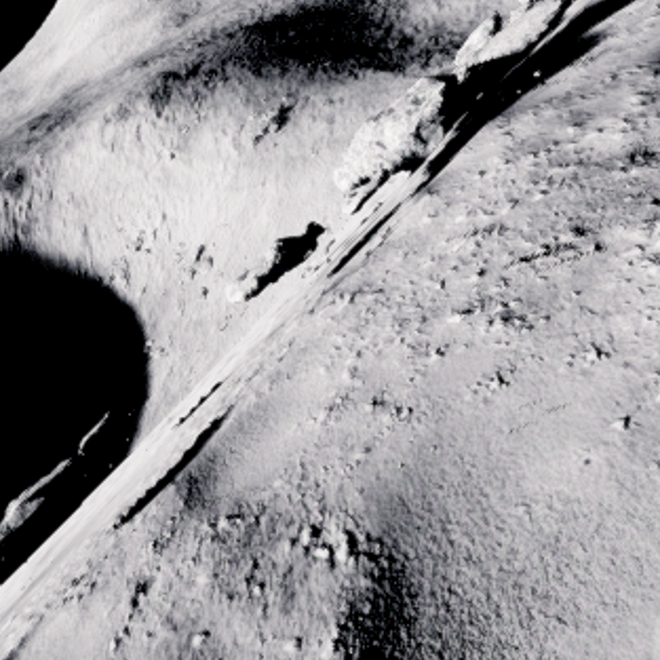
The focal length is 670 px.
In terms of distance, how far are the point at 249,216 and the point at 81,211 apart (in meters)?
23.5

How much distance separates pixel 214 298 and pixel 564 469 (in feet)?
165

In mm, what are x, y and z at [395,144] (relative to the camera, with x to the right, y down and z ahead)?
(609, -1774, 6212)

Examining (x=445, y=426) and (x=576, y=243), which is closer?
(x=445, y=426)

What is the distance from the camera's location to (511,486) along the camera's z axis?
7.25 feet

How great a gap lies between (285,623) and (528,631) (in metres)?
0.82

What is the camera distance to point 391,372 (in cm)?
319

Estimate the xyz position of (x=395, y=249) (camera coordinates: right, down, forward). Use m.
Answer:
(0.43, -0.55, 4.47)

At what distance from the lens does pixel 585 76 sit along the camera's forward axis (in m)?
5.29

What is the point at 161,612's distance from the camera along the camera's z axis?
2.70m

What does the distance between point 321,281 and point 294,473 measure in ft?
13.4

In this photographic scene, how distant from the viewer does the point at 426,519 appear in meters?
2.30

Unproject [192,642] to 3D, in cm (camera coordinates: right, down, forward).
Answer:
(-48, 105, 247)

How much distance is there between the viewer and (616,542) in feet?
6.08

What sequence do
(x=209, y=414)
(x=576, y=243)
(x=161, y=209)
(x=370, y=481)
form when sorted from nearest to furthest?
(x=370, y=481)
(x=576, y=243)
(x=209, y=414)
(x=161, y=209)

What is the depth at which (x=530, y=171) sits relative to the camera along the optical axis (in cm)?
427

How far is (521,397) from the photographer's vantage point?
2.52 meters

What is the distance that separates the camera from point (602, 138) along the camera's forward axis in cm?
407

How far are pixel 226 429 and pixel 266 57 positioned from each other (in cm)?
7136

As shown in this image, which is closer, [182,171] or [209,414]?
[209,414]

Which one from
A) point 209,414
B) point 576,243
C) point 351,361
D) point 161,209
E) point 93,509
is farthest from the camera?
point 161,209

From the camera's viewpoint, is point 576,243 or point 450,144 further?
point 450,144

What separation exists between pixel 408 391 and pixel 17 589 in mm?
4914
